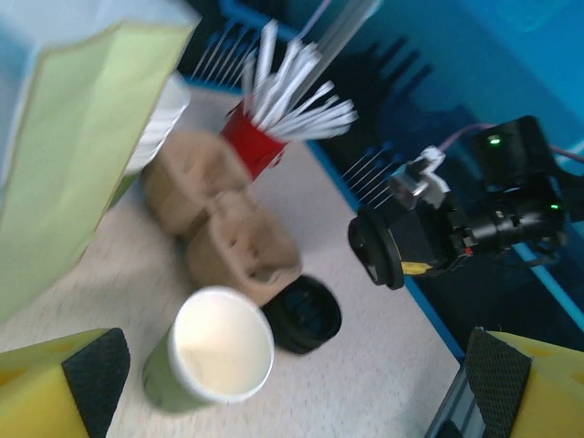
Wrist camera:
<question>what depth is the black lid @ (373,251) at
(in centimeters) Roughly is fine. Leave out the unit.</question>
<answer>32</answer>
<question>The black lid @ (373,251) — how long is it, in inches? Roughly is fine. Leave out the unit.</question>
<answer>3</answer>
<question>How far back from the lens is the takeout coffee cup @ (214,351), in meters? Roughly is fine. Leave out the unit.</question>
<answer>0.32</answer>
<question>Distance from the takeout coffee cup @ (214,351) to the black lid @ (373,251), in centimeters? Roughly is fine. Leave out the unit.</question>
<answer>17</answer>
